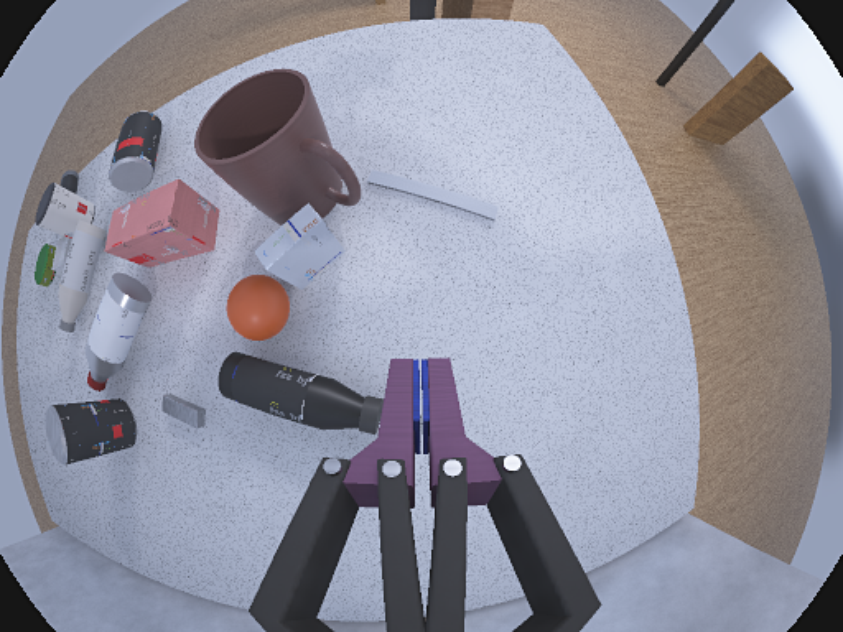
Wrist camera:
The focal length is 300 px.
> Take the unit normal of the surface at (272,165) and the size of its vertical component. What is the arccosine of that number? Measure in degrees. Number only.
90
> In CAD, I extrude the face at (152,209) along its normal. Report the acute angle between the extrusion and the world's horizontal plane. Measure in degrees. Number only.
90
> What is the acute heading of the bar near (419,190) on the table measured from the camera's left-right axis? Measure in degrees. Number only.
19
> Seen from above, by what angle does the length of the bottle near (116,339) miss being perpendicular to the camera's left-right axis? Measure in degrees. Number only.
32
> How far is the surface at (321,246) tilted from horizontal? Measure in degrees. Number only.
90
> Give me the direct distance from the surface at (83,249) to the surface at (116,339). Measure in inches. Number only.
7
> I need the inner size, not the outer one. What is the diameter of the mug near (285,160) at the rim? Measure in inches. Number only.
3
